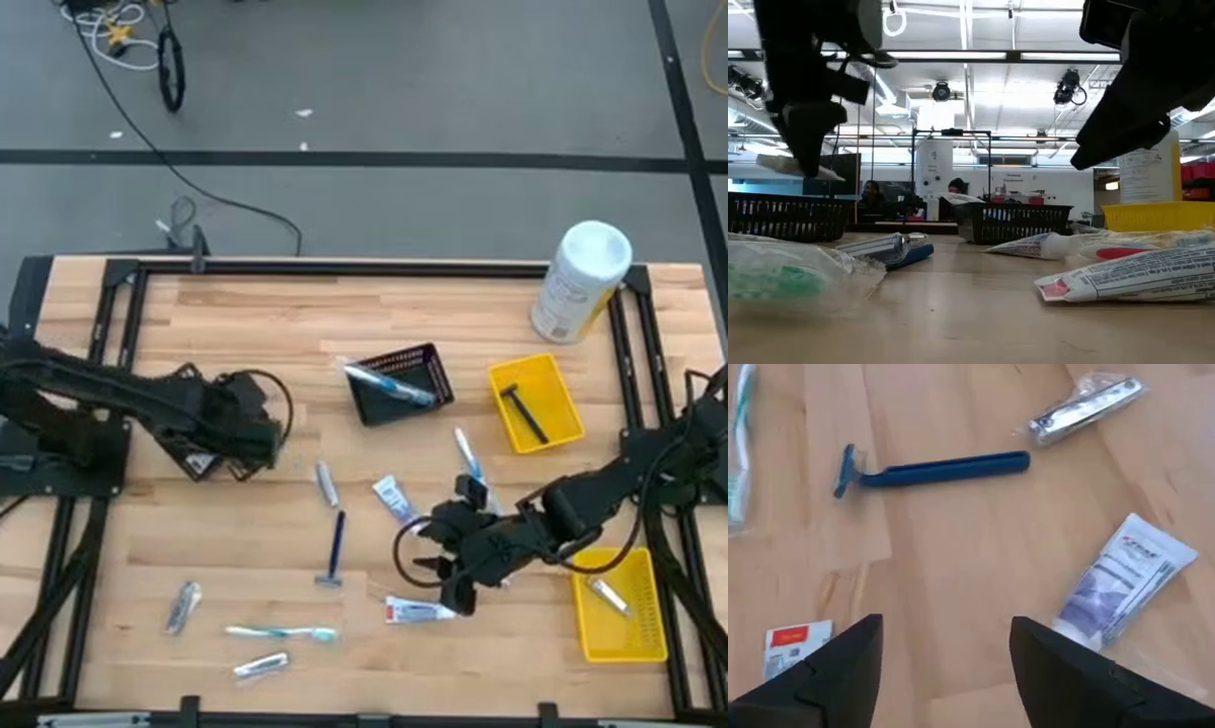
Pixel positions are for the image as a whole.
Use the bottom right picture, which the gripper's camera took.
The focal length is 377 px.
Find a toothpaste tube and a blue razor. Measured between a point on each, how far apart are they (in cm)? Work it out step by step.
Toothpaste tube: pixel (1122, 580), depth: about 17.0 cm
Blue razor: pixel (934, 468), depth: about 22.3 cm
Gap across the image: about 10.5 cm
Depth gap = 22.3 - 17.0 = 5.3 cm
Straight-line distance = sqrt(gap across the image^2 + depth gap^2) = sqrt(10.5^2 + 5.3^2) = 11.8 cm
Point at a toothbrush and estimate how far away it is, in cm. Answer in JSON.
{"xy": [732, 453], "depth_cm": 26.2}
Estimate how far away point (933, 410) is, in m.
0.254
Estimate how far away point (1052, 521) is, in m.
0.205
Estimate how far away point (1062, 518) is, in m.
0.205
